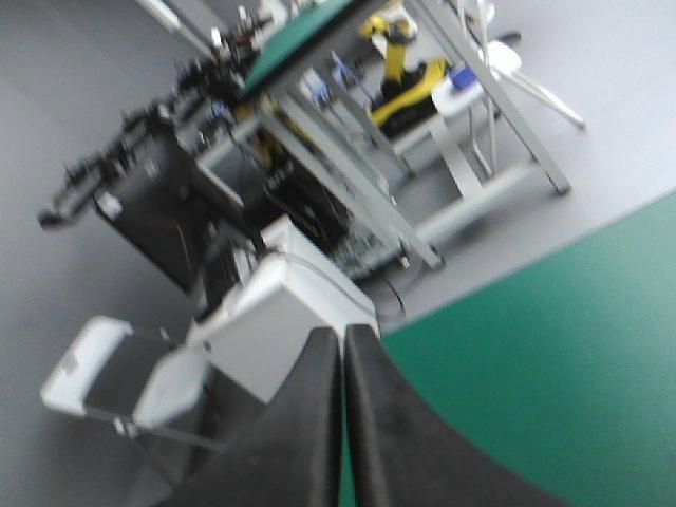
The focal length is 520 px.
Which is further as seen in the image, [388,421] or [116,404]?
[116,404]

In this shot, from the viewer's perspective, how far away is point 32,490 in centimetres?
162.2

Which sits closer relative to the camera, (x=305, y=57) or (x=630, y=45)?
(x=305, y=57)

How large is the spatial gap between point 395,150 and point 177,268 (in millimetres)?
1259

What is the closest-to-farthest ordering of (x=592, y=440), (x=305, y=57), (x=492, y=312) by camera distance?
(x=592, y=440), (x=492, y=312), (x=305, y=57)

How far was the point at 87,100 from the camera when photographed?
8.557 feet

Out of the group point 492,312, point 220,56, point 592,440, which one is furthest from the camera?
point 220,56

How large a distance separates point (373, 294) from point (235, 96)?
836mm

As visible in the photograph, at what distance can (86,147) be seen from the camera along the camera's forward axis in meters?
2.448

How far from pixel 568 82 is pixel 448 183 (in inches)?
23.18

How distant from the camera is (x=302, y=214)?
1934 mm

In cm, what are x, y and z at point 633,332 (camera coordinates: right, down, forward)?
(27.4, 9.6, 48.4)

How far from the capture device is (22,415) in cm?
169.7

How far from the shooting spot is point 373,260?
191.0 centimetres

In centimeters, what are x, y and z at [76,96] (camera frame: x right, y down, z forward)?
(-125.1, -63.8, 256.6)

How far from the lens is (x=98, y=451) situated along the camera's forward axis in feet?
6.061

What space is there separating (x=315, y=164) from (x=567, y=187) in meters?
0.789

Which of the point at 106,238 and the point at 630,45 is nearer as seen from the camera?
the point at 630,45

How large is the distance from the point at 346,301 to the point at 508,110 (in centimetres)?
73.3

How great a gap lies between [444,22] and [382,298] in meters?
0.916

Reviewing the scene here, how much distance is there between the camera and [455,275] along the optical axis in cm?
167.1

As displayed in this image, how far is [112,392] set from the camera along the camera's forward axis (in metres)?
1.912

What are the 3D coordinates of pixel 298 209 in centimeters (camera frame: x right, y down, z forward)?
(-13.2, -6.7, 193.9)
